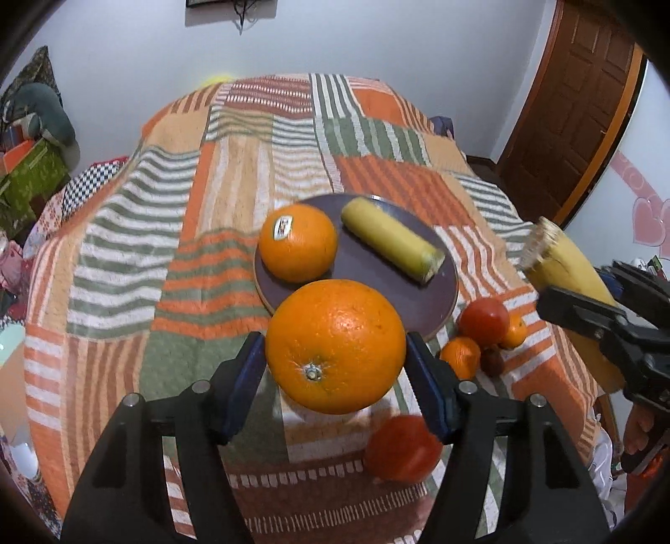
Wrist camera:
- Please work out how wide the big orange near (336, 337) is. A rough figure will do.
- Around 58 mm
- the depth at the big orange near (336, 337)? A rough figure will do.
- Around 92 mm
